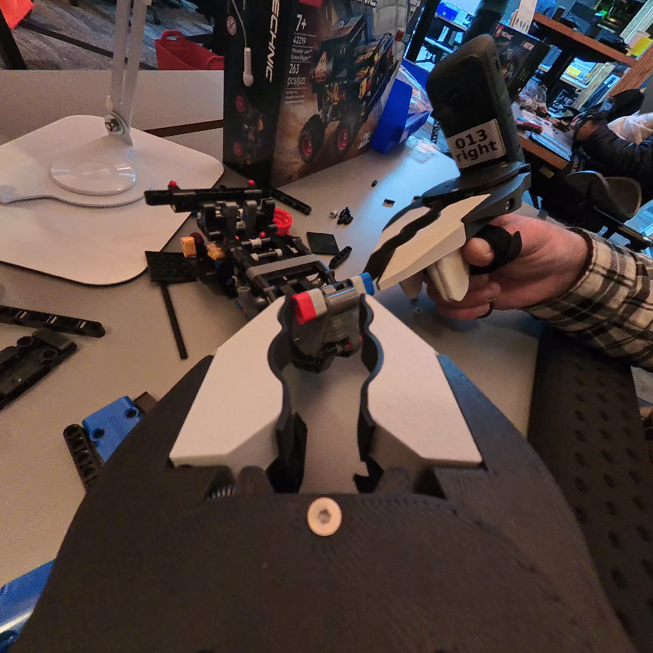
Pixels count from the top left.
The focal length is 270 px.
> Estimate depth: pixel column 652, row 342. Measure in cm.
The depth is 26.7 cm.
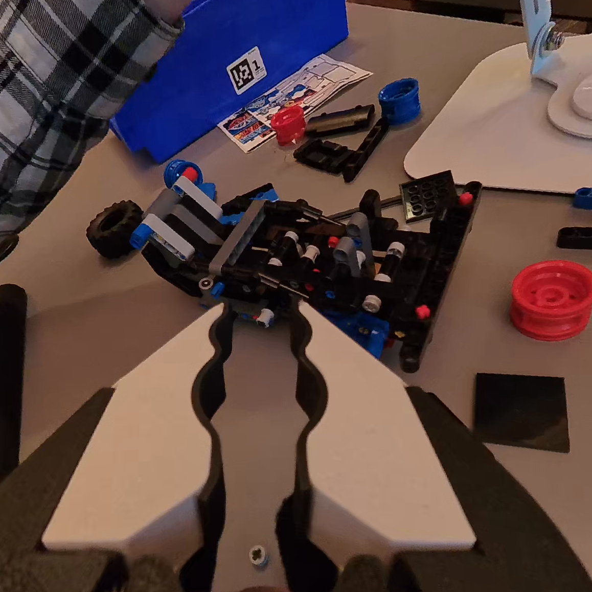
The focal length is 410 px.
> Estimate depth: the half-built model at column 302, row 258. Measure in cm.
The depth is 20.9 cm.
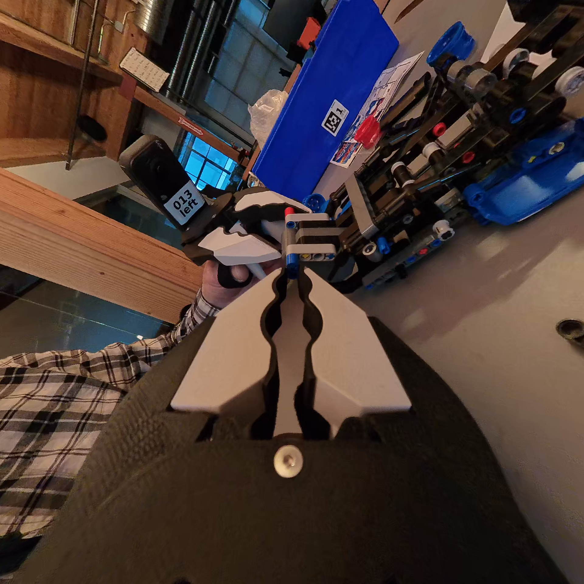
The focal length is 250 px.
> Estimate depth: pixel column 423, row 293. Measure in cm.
The depth is 15.1 cm.
